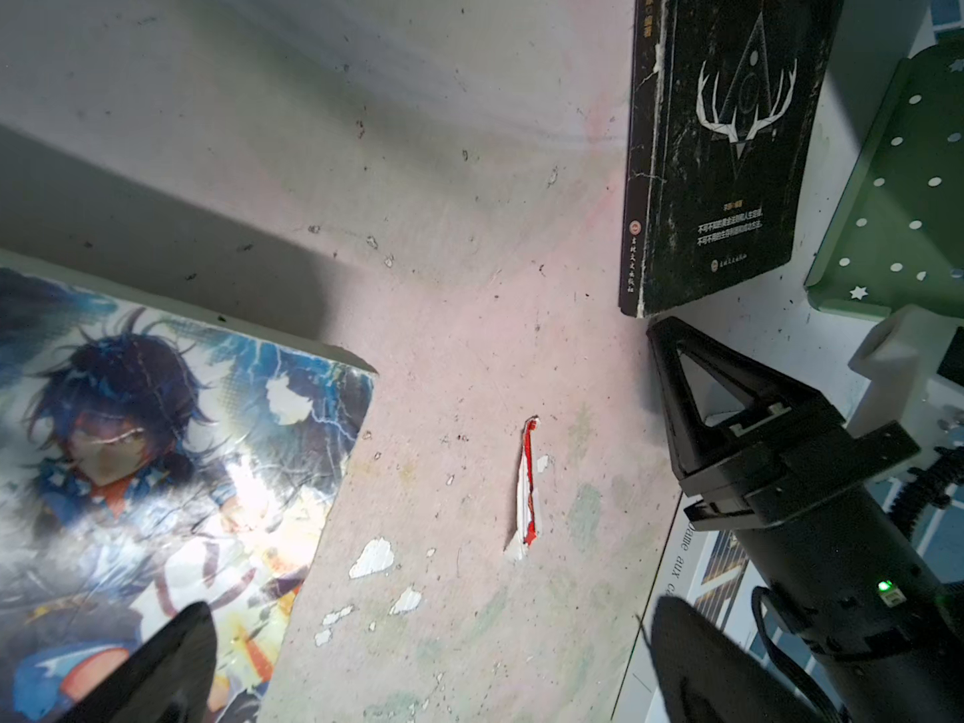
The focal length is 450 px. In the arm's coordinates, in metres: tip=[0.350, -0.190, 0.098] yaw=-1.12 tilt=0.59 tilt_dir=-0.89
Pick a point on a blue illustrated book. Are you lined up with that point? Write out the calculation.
Blue illustrated book: at (51, 442)
Where the gripper would land: (333, 490)
Error right in the image ≈ -0.061 m
Error up in the image ≈ 0.031 m
Image right, in the arm's axes = (cos(yaw), sin(yaw)) = (cos(-1.12), sin(-1.12)) = (0.436, -0.900)
Image up, in the arm's axes = (-sin(yaw), cos(yaw)) = (0.900, 0.436)
Move = error right * image right + error up * image up = -0.061 * (0.436, -0.900) + 0.031 * (0.900, 0.436) = (0.001, 0.068) m
New position = tip + move = (0.350, -0.190) + (0.001, 0.068) = (0.351, -0.122) m
Length of the move = sqrt(0.001^2 + 0.068^2) = 0.068 m
Lined up (within 0.02 m)? 0.068 >= 0.02, so no
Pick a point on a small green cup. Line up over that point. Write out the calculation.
Small green cup: at (930, 188)
Where the gripper would land: (333, 490)
Error right in the image ≈ 0.437 m
Error up in the image ≈ 0.081 m
Image right, in the arm's axes = (cos(yaw), sin(yaw)) = (cos(-1.12), sin(-1.12)) = (0.436, -0.900)
Image up, in the arm's axes = (-sin(yaw), cos(yaw)) = (0.900, 0.436)
Move = error right * image right + error up * image up = 0.437 * (0.436, -0.900) + 0.081 * (0.900, 0.436) = (0.263, -0.358) m
New position = tip + move = (0.350, -0.190) + (0.263, -0.358) = (0.613, -0.548) m
Length of the move = sqrt(0.263^2 + (-0.358)^2) = 0.444 m
Lined up to begin with (within 0.02 m)? 0.444 >= 0.02, so no
